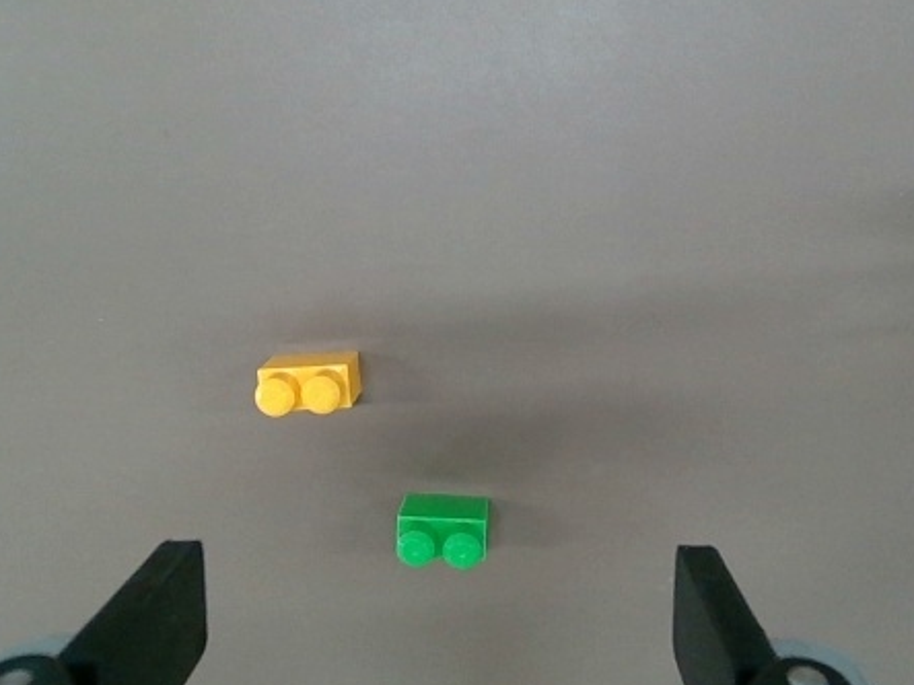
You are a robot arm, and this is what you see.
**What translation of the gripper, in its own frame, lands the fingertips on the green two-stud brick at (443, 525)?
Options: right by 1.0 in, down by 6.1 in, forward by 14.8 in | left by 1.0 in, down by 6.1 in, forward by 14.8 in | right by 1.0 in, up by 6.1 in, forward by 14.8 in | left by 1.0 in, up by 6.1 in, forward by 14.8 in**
left by 1.0 in, down by 6.1 in, forward by 14.8 in

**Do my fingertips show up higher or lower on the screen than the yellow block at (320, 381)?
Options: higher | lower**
lower

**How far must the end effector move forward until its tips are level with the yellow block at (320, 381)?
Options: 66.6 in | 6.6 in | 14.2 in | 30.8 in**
14.2 in

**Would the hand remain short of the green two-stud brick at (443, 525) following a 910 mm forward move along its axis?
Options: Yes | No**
No

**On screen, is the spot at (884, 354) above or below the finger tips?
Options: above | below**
above

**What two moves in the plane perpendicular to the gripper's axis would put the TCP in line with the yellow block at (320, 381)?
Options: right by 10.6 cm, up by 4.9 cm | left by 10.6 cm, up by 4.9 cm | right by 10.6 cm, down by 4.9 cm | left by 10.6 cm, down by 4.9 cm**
left by 10.6 cm, down by 4.9 cm

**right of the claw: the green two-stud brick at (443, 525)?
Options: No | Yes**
No

